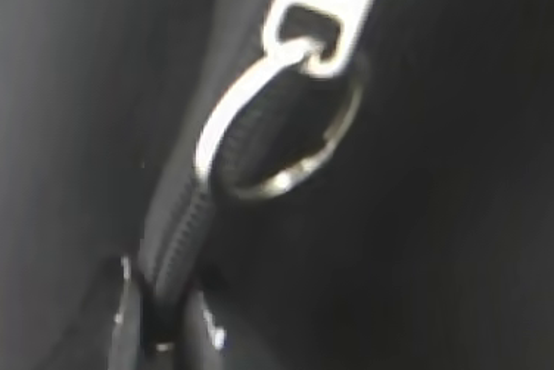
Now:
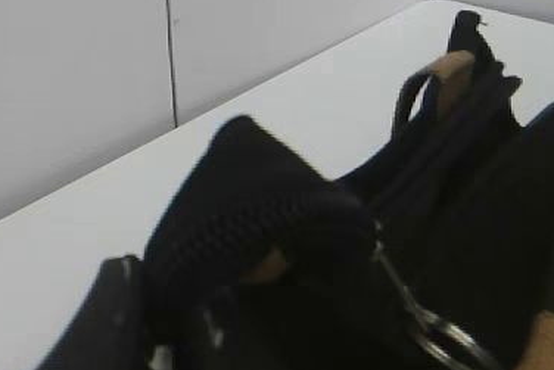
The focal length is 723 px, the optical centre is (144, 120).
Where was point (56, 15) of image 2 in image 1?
out of view
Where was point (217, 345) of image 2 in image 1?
on the gripper
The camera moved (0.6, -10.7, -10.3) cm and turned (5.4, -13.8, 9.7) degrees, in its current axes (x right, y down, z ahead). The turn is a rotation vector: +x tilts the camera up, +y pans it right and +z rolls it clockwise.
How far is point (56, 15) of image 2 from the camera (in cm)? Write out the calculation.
Same point in image 1: out of view, so can't triangulate
Depth ≈ 53.3 cm
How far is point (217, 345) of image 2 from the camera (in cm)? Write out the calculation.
Same point in image 1: it moves with the camera, so can't triangulate
Depth ≈ 8.9 cm
